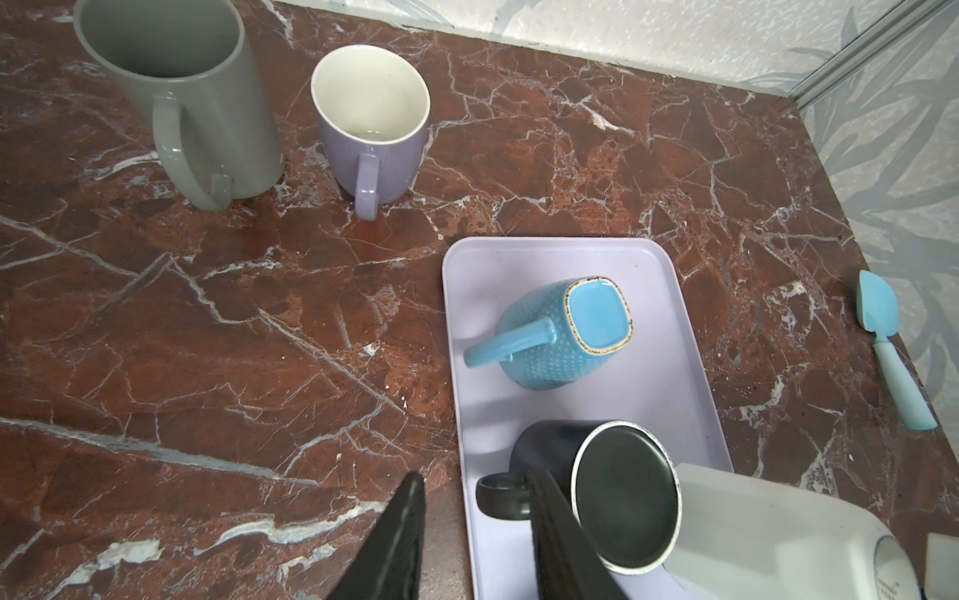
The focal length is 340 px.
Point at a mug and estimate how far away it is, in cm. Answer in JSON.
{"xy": [171, 48], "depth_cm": 23.7}
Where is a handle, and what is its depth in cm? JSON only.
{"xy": [168, 109], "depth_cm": 19.4}
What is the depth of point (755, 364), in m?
0.397
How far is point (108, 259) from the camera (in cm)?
25.3
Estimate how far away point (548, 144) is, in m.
0.408
